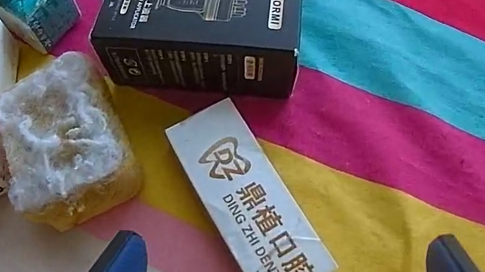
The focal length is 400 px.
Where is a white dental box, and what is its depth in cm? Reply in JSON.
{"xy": [249, 202], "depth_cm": 14.1}
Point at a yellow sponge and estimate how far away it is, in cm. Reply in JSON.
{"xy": [62, 137], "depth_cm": 12.9}
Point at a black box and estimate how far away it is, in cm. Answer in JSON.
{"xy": [204, 34], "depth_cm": 14.2}
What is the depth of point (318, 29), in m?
0.20
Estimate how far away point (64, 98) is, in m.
0.14
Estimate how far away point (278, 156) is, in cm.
16.6
